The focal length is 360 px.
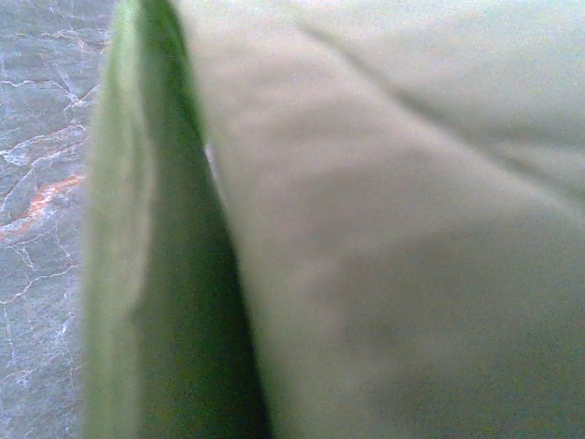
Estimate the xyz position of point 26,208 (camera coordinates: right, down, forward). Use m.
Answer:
(-0.130, -0.006, 0.176)

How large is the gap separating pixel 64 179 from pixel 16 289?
0.195 feet

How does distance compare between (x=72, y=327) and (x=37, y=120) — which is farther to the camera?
(x=37, y=120)

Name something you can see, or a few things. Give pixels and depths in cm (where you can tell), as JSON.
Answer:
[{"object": "veined table", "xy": [47, 184], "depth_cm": 18.4}, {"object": "paper box", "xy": [385, 228]}]

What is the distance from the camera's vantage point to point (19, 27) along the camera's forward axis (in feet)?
0.68

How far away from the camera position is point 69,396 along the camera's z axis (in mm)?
159

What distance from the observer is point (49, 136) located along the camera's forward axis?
0.19 metres

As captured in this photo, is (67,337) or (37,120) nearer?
(67,337)

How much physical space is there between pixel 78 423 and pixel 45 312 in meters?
0.05

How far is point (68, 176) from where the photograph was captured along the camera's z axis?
190 mm

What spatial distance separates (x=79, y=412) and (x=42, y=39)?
0.673ft

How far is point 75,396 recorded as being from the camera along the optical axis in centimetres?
16.0

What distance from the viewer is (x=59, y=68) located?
0.684 ft

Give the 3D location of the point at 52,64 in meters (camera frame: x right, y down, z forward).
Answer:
(-0.137, -0.091, 0.207)

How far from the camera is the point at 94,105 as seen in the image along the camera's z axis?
8.28 inches

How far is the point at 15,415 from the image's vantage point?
0.15m

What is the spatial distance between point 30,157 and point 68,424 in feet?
0.43
